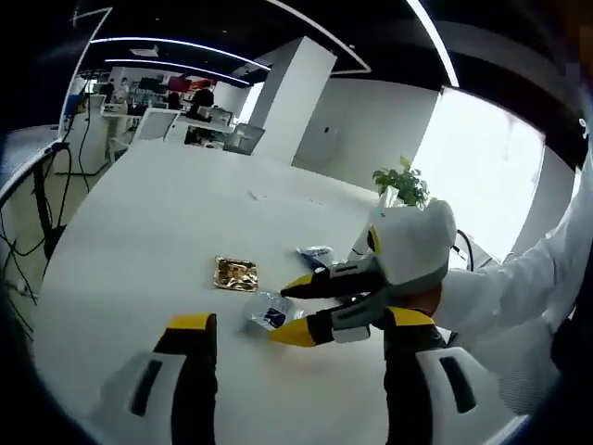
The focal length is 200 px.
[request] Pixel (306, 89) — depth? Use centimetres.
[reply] The camera is 252 cm from pixel (306, 89).
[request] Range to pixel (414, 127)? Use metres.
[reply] 2.22 m, roughly.
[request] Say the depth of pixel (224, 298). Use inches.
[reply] Somewhere near 9 in.
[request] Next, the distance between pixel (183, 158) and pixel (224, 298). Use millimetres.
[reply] Approximately 622 mm.
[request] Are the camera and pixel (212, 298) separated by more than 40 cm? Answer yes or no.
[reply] No
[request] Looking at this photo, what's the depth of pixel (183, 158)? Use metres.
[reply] 0.61 m.
